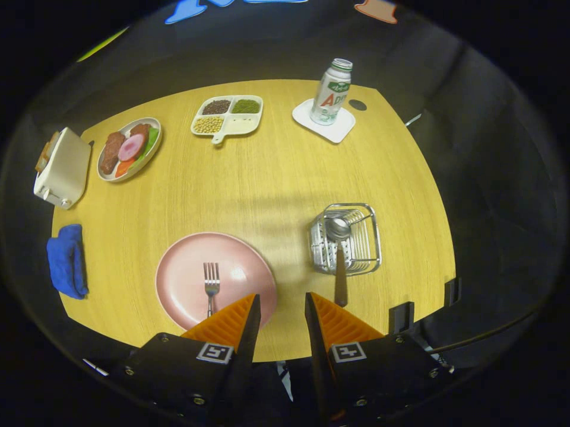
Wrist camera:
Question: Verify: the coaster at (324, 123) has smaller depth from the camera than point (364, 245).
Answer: no

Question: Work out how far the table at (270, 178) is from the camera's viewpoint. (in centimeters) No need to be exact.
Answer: Maybe 35 centimeters.

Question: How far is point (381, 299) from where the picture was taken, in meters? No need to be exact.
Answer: Maybe 0.29 meters.

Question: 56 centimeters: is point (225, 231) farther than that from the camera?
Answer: no

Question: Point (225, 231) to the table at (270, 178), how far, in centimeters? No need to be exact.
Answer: Straight line: 14 centimeters.

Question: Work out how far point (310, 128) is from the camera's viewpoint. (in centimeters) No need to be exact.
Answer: Maybe 39 centimeters.

